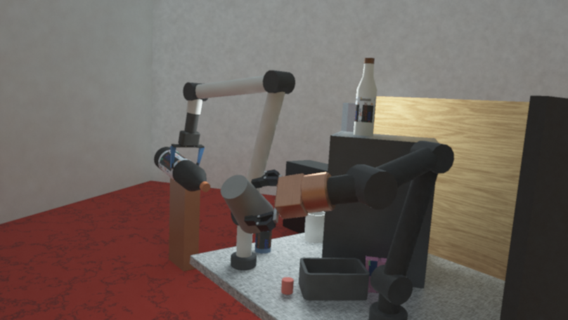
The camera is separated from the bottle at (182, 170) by 1.4 meters.
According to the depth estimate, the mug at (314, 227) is 1.5 meters from the camera.
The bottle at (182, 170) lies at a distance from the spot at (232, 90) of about 0.3 meters.
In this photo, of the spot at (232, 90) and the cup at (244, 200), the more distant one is the spot at (232, 90).
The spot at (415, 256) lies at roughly 1.2 meters from the camera.
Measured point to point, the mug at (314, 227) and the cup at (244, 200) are 0.8 meters apart.
